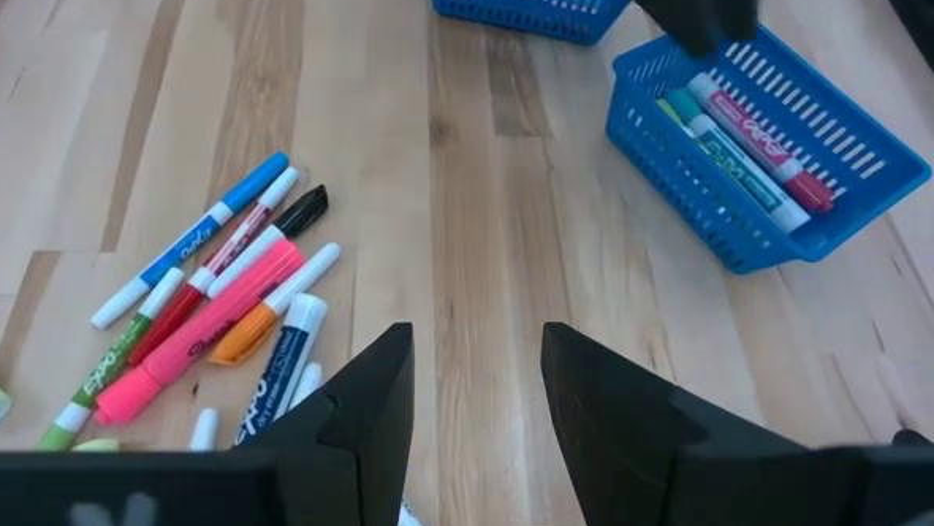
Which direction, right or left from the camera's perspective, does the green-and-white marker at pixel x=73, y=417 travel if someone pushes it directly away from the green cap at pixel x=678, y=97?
left
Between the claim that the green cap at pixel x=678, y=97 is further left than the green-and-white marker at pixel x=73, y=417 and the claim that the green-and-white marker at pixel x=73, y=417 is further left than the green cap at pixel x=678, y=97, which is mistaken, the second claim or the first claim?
the first claim
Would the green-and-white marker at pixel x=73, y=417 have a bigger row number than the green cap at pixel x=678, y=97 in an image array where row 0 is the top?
yes
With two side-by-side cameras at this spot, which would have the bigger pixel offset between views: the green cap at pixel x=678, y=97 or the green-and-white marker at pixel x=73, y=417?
the green-and-white marker
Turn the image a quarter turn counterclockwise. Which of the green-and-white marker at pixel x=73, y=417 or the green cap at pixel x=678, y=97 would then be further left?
the green cap
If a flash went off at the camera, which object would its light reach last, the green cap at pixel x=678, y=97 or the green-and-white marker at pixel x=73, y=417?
the green cap
